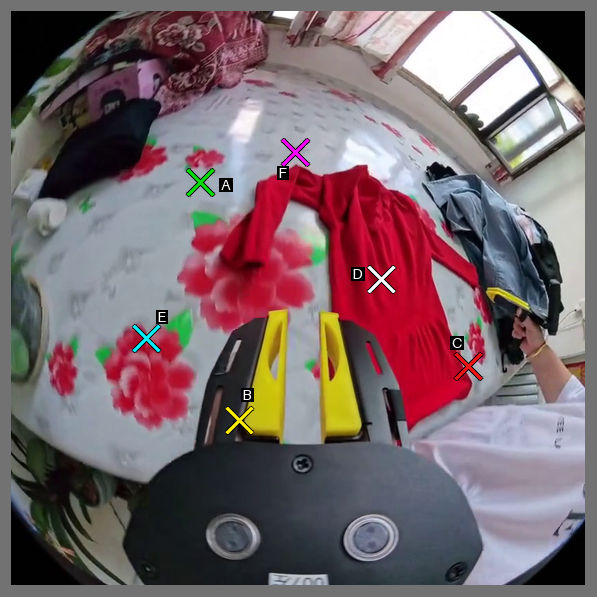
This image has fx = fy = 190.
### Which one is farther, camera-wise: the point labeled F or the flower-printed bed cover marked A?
the point labeled F

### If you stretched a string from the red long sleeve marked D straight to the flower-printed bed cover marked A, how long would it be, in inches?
approx. 16 inches

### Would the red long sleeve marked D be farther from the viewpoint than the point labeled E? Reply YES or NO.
YES

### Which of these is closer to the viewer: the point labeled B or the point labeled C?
the point labeled B

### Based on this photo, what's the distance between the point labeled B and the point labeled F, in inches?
approx. 22 inches

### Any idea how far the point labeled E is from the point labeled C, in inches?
approx. 28 inches

